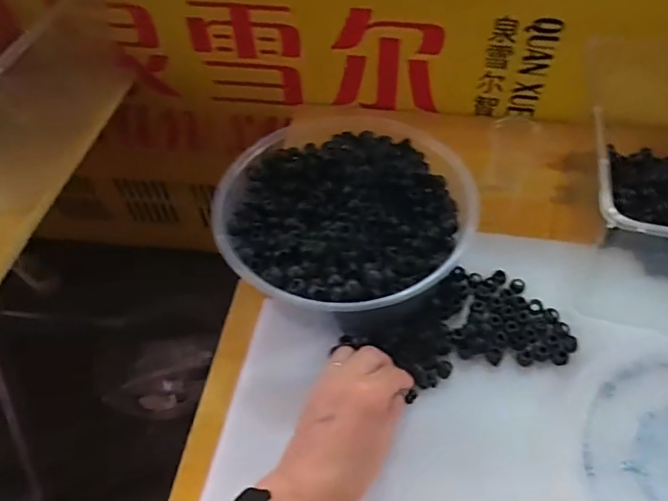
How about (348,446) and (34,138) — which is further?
(34,138)

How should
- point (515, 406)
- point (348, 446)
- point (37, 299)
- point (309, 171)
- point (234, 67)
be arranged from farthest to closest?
point (37, 299), point (234, 67), point (309, 171), point (515, 406), point (348, 446)

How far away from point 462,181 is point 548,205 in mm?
177

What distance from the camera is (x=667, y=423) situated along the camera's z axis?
0.43m

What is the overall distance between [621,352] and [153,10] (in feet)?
2.28

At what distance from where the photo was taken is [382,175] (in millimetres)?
535

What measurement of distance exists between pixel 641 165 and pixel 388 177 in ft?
1.10

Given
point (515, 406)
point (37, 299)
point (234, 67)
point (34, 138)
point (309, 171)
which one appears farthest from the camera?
point (37, 299)

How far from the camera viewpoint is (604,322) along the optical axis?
1.615ft

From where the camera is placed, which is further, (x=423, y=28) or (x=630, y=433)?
(x=423, y=28)

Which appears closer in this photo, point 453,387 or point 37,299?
point 453,387

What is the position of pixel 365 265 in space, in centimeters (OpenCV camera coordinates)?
(2.8, 1.3, 44.8)

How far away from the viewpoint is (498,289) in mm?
524

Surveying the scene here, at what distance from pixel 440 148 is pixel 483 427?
27.8 cm

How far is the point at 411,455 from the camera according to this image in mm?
438

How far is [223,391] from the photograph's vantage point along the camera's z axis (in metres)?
0.51

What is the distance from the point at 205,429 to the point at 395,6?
24.65 inches

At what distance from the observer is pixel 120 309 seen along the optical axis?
150.5cm

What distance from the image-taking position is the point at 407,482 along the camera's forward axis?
0.43 meters

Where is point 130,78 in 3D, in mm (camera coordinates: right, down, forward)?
(-297, -252, 771)

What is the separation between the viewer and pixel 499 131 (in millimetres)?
612

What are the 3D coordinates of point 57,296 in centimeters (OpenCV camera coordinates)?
(-74.2, 12.3, 143.0)

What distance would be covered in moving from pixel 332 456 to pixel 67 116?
562 millimetres
